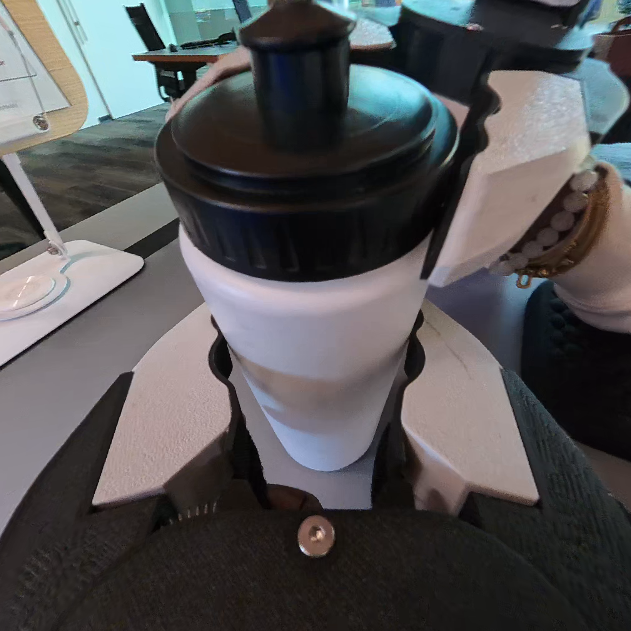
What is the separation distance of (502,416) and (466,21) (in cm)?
13.8

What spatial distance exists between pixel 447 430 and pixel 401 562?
0.104 feet

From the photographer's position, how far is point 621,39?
1.37 metres

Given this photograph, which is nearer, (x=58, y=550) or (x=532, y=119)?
(x=58, y=550)

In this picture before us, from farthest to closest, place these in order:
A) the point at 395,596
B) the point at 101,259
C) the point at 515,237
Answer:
the point at 101,259, the point at 515,237, the point at 395,596

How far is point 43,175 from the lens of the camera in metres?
2.82

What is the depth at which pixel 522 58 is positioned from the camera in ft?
0.35

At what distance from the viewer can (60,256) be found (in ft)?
1.36

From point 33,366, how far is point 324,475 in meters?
0.29

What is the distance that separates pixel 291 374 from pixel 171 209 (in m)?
0.54

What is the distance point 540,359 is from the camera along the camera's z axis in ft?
0.80

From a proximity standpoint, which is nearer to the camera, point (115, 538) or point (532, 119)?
point (115, 538)

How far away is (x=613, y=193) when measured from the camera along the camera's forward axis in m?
0.17

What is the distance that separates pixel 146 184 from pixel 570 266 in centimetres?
294.7

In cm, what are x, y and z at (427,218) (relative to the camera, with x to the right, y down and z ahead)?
(2.3, -2.0, 6.5)

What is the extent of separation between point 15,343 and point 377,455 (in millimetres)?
366

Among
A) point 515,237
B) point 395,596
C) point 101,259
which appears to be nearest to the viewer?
point 395,596

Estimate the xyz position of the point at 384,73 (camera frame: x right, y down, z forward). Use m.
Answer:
(0.016, -0.057, 0.074)

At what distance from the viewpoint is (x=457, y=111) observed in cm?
12.5

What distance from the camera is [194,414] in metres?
0.07

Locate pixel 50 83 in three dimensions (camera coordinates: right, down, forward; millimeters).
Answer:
(-267, -233, 321)

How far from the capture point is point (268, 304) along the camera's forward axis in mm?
68

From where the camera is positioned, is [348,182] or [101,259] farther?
[101,259]
